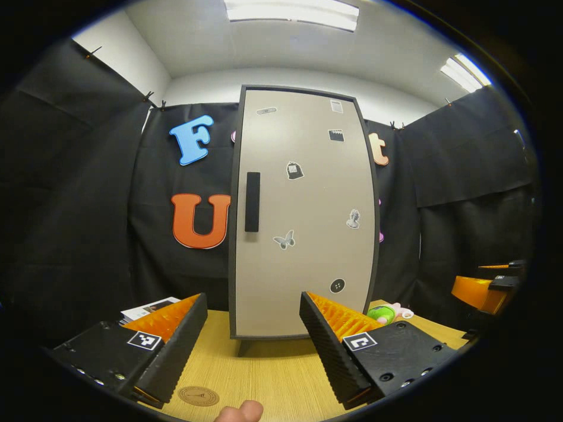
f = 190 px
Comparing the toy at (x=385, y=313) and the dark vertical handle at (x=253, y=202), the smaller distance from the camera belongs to the dark vertical handle.
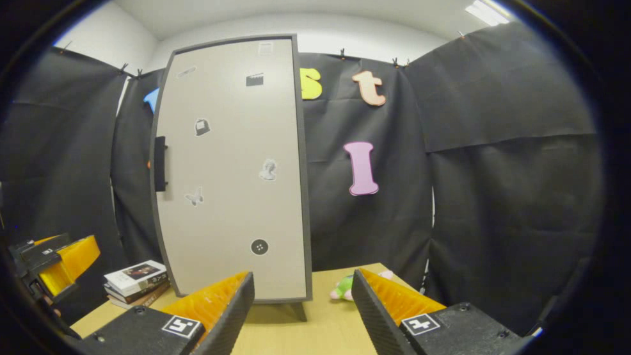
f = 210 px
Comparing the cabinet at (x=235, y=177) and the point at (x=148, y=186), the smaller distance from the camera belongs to the cabinet at (x=235, y=177).
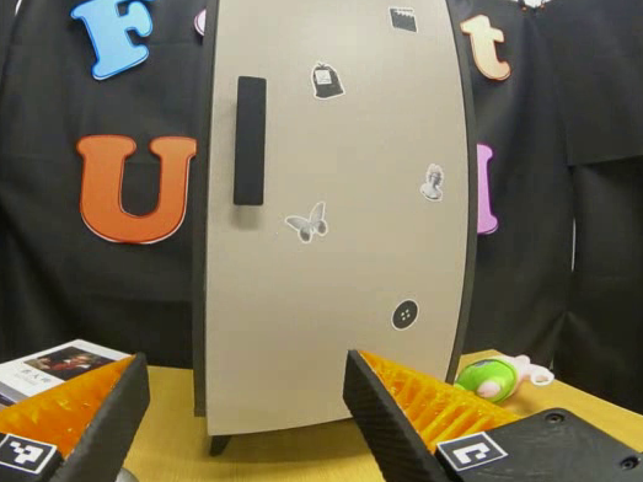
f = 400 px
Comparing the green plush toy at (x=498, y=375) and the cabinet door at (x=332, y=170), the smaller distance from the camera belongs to the cabinet door.
